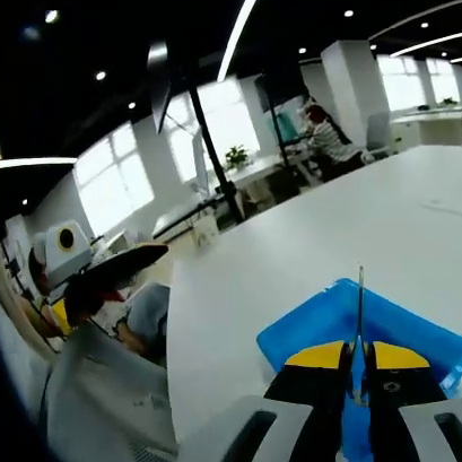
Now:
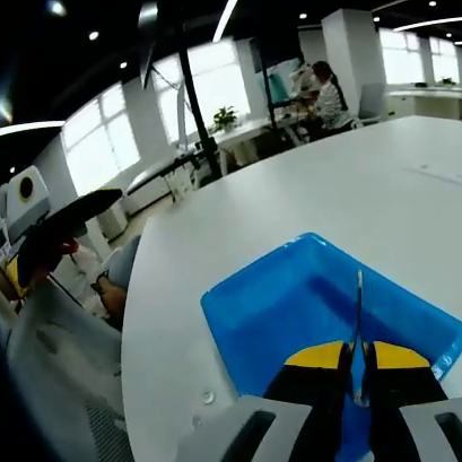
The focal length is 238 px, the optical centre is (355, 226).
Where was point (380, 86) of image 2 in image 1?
[384, 116]
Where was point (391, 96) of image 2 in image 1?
[396, 123]
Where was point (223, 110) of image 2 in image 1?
[233, 149]
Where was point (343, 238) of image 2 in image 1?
[369, 278]
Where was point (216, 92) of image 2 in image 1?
[225, 131]
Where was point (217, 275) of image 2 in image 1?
[258, 316]
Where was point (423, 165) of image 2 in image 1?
[433, 200]
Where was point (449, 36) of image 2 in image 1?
[444, 55]
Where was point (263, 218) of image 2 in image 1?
[294, 262]
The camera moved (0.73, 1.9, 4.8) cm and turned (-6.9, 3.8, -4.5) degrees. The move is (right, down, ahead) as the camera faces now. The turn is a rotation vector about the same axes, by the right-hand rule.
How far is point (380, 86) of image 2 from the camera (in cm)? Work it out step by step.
Match in image 1: (384, 116)
Lens distortion: too large to triangulate
Estimated depth ≈ 204.7 cm
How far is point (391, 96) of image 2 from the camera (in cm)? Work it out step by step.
Match in image 1: (396, 123)
Lens distortion: too large to triangulate
Estimated depth ≈ 293.5 cm
